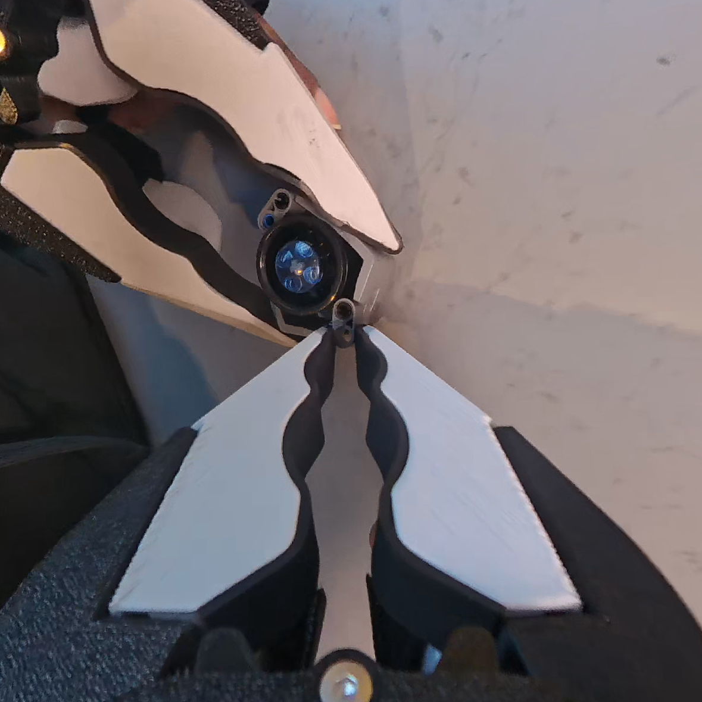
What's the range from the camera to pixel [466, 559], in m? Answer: Approximately 0.068 metres.
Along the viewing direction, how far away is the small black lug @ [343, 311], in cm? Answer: I'd say 15.3 centimetres.
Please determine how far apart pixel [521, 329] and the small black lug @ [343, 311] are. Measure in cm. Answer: Just about 5.5 centimetres.
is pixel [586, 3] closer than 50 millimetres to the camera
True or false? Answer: false
